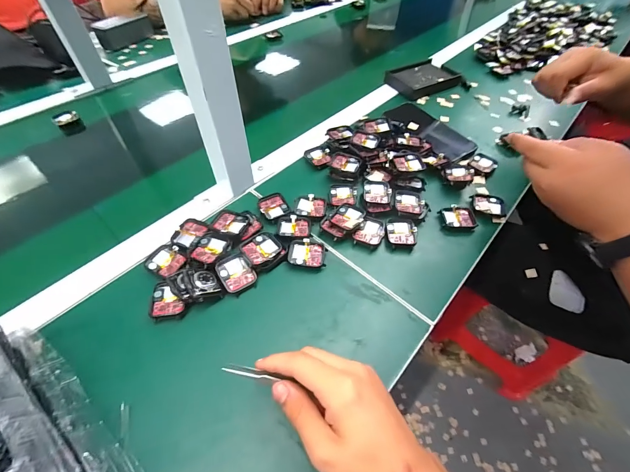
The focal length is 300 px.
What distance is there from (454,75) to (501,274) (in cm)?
41.9

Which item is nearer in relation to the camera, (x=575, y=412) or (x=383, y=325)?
(x=383, y=325)

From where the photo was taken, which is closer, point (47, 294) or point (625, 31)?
point (47, 294)

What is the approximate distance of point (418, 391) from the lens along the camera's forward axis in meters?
0.932

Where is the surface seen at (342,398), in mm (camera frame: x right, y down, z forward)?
(19, 117, 215)

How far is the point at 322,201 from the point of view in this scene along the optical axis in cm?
41.6

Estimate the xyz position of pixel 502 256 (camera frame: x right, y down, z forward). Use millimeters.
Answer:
(378, 41, 602)

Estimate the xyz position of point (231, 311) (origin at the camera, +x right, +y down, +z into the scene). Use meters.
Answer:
(-0.091, 0.083, 0.325)

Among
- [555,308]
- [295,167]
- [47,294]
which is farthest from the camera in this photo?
[555,308]

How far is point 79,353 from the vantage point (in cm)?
28.2

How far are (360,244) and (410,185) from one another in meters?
0.128

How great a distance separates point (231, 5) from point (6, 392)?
0.923 meters

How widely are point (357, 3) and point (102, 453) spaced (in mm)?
1184

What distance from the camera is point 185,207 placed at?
1.315 ft

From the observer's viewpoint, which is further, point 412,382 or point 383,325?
point 412,382

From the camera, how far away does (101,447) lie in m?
0.237

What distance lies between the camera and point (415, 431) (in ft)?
2.863

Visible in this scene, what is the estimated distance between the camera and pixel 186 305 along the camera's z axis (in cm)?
31.8

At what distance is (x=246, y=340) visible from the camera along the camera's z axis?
1.026 feet

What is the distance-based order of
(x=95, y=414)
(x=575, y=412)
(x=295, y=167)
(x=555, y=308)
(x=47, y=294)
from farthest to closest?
(x=575, y=412), (x=555, y=308), (x=295, y=167), (x=47, y=294), (x=95, y=414)

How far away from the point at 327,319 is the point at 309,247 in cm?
8.9

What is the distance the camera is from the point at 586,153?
0.982 ft

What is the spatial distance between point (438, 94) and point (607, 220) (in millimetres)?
413
